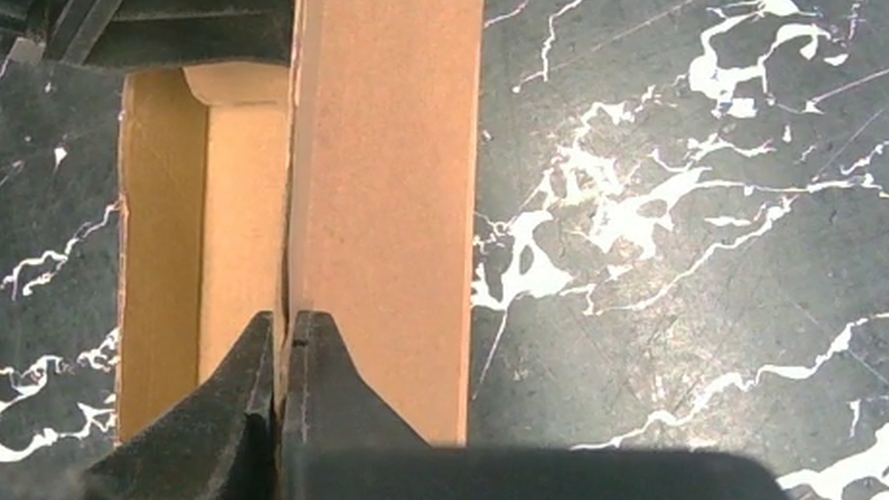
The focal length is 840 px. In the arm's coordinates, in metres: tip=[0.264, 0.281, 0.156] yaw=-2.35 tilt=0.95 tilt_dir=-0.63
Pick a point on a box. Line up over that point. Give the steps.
Box: pixel (351, 255)
Going straight down, the gripper lands at: (387, 307)
Offset right in the image ≈ 0.005 m, after correcting for the viewing angle (in raw pixels, the point is left of the landing spot)
Offset up in the image ≈ 0.015 m
Image right, in the arm's axes = (cos(yaw), sin(yaw)) = (cos(-2.35), sin(-2.35)) = (-0.703, -0.711)
Image up, in the arm's axes = (-sin(yaw), cos(yaw)) = (0.711, -0.703)
Move = offset right × image right + offset up × image up = 0.005 × (-0.703, -0.711) + 0.015 × (0.711, -0.703) = (0.007, -0.014) m
Target = tip + move = (0.264, 0.281) + (0.007, -0.014) = (0.271, 0.267) m
Length of the move = √(0.007² + (-0.014)²) = 0.016 m
Already lined up (within 0.02 m)? 0.016 < 0.02, so yes
